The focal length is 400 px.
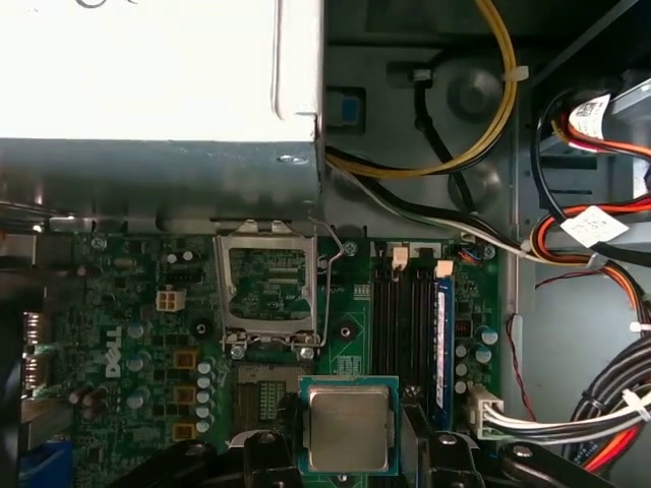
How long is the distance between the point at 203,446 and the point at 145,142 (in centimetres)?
7.7

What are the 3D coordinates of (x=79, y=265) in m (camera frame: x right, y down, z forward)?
(-0.129, 0.009, 0.212)

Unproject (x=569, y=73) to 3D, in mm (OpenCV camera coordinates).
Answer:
(111, -80, 181)

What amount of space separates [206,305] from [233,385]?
0.044m

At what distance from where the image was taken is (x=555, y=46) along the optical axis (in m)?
0.213

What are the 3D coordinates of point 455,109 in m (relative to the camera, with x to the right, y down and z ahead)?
(0.074, -0.079, 0.225)

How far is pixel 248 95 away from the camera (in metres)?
0.071

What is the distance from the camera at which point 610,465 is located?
0.158 meters

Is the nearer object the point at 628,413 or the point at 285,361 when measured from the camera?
the point at 628,413

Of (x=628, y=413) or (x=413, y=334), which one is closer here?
(x=628, y=413)

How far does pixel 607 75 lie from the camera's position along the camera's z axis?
155 mm

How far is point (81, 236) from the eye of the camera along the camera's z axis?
21.3cm

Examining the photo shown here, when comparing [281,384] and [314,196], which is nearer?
[314,196]

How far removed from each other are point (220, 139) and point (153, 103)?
1.4 cm

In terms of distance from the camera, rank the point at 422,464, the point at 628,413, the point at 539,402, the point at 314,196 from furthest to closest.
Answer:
1. the point at 539,402
2. the point at 628,413
3. the point at 314,196
4. the point at 422,464

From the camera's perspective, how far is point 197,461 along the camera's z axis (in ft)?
0.309

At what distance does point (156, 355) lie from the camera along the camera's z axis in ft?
0.692

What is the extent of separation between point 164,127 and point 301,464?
0.426ft

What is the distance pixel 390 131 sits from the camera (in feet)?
0.736

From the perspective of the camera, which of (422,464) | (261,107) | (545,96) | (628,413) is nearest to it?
(261,107)

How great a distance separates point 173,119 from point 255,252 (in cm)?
14.3

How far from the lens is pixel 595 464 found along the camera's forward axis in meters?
0.159

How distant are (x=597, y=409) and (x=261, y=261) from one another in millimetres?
164
